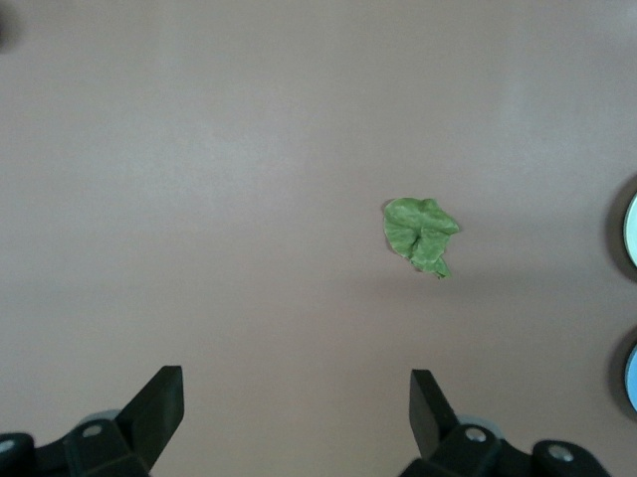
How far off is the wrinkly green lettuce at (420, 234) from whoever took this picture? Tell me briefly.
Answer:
The z-distance from the camera to the wrinkly green lettuce at (420, 234) is 588 mm.
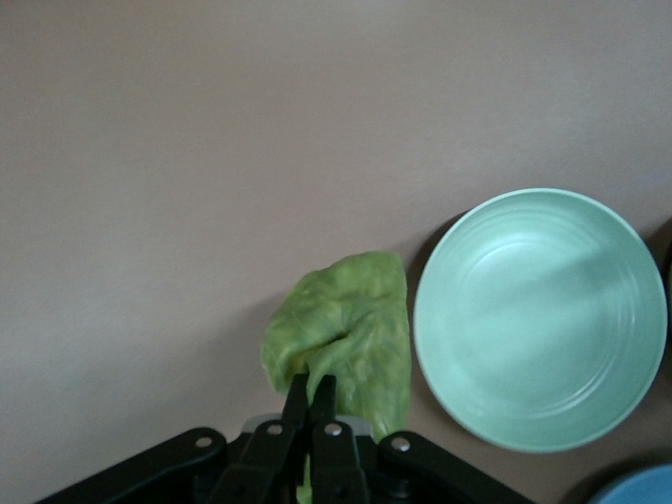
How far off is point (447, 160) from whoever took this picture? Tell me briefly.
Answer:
The z-distance from the camera to point (447, 160) is 323 mm.
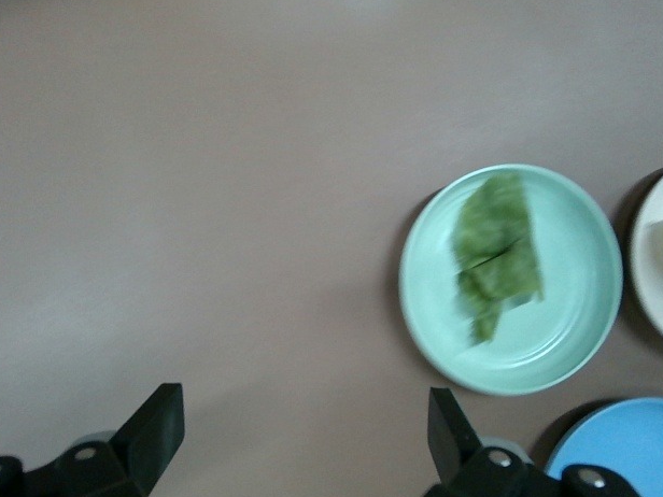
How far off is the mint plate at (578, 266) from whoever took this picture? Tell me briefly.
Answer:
The z-distance from the camera to the mint plate at (578, 266) is 380 mm.
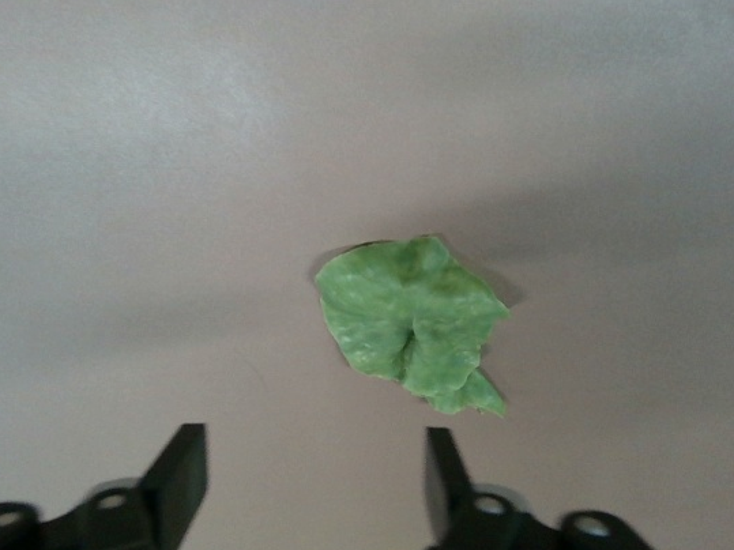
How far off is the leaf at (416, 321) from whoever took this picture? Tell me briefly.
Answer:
The z-distance from the camera to the leaf at (416, 321) is 310 mm.
